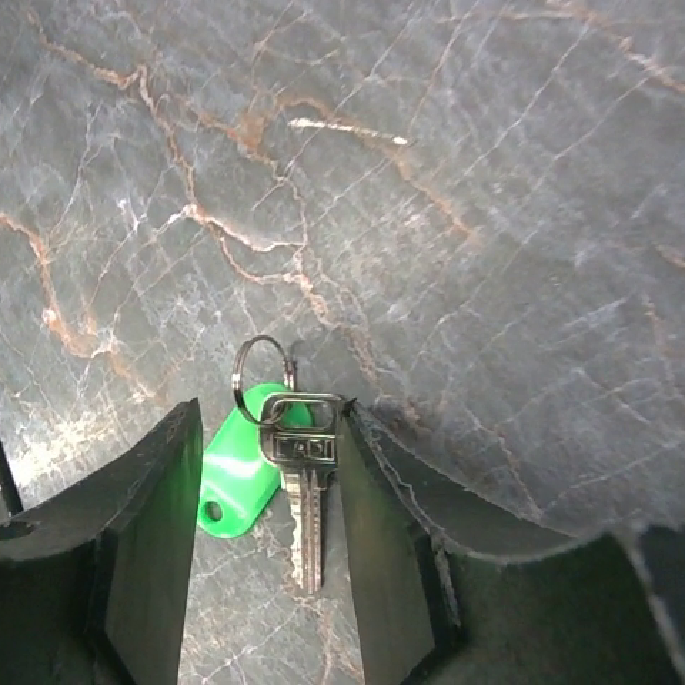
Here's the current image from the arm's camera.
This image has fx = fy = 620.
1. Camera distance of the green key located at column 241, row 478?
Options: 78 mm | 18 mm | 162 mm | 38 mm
162 mm
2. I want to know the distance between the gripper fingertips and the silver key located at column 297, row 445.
14 mm
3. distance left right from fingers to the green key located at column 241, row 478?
left 7 mm
